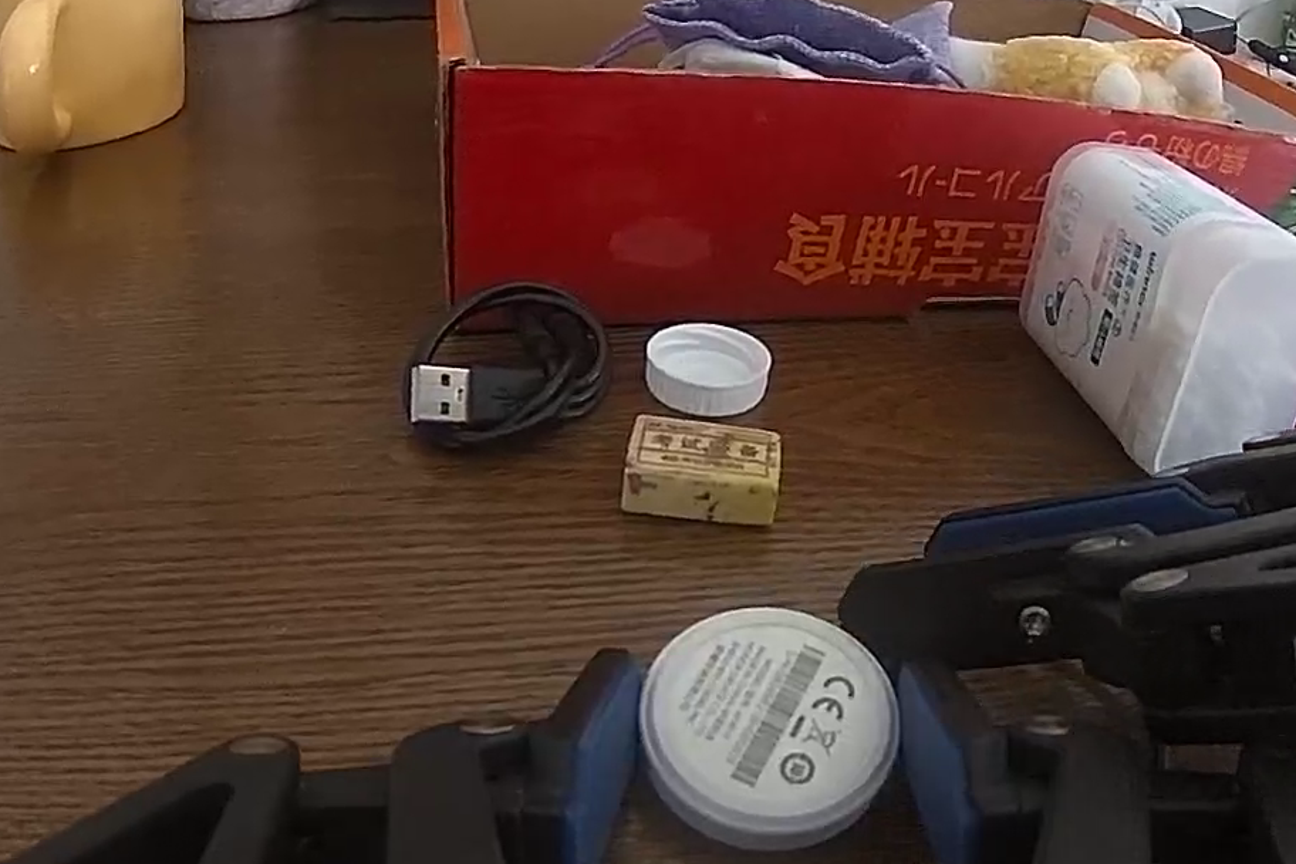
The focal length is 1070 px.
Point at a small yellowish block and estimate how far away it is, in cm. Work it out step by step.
Pixel: (688, 469)
Endpoints: (626, 462), (778, 478)
Size in pixels = √((778 - 626)² + (478 - 462)²) = 153 px
Physical size ≈ 3.1 cm
Distance from the camera = focal length × physical size / size in pixels = 1070 × 3.1 / 153 = 21.7 cm
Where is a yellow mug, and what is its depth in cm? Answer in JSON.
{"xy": [80, 27], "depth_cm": 33.9}
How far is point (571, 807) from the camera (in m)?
0.10
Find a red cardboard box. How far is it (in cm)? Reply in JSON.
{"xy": [664, 193], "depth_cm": 26.1}
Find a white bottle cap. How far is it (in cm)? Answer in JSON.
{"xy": [766, 719], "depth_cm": 15.0}
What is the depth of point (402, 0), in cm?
59.6
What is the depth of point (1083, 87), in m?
0.31
